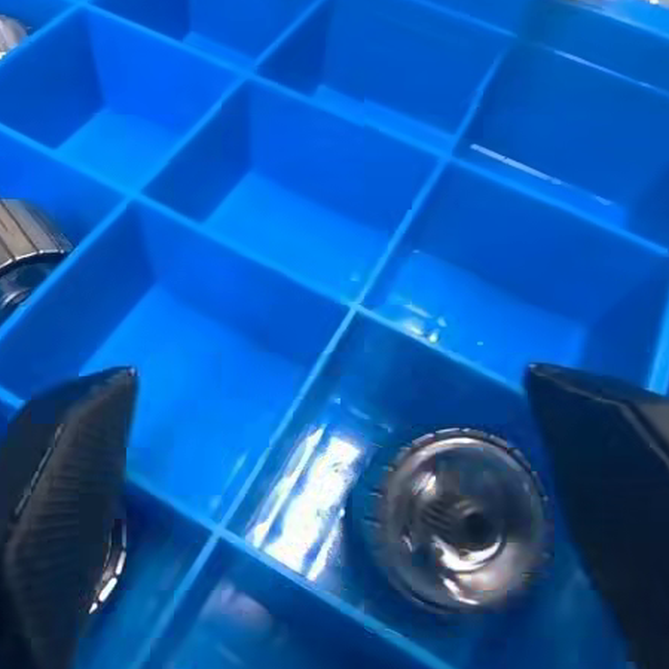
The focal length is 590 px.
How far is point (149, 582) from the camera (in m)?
0.118
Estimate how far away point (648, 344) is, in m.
0.118
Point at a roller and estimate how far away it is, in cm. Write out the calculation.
Pixel: (454, 513)
Edge pixels: (379, 567), (533, 479)
Size in pixels = √((533 - 379)² + (567 - 479)²) = 177 px
Actual size ≈ 3.2 cm
Depth = focal length · actual size / size in pixels = 590 · 3.2 / 177 = 10.7 cm
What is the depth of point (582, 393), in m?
0.084
